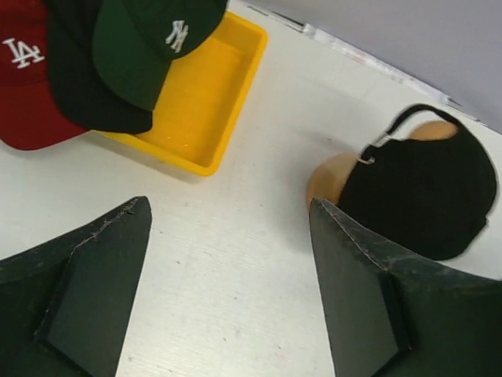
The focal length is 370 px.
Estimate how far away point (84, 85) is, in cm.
42.1
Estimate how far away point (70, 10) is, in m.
0.401
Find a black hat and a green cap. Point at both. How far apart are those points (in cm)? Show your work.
Black hat: at (424, 194), depth ≈ 37.8 cm
Green cap: at (165, 3), depth ≈ 41.6 cm
Gap in the image plane ≈ 35.0 cm
Depth gap = 41.6 − 37.8 = 3.8 cm
Straight-line distance = √(gap in the image plane² + depth gap²) = √(35.0² + 3.8²) = 35.2 cm
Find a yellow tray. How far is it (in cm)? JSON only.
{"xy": [208, 82], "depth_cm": 57.2}
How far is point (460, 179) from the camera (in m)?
0.375
